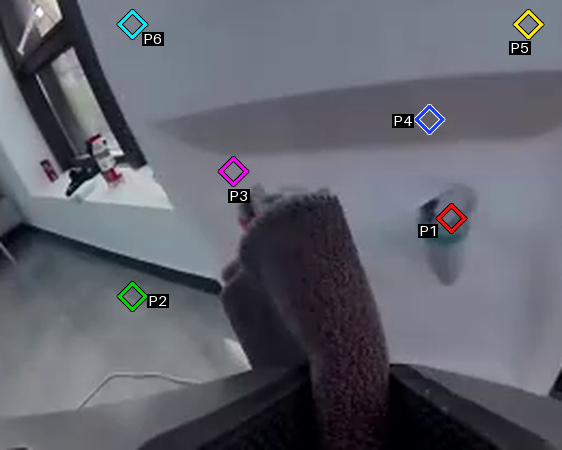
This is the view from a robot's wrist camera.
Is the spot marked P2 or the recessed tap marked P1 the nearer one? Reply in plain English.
Looks like the recessed tap marked P1.

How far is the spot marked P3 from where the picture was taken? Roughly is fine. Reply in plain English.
Roughly 9 in.

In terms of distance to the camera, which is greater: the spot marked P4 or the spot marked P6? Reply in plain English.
The spot marked P6.

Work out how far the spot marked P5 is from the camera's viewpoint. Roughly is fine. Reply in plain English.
Roughly 3 in from the viewpoint.

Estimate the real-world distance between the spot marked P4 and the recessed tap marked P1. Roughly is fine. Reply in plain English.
About 2 in.

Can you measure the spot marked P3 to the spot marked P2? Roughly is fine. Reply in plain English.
Estimated: 52 in.

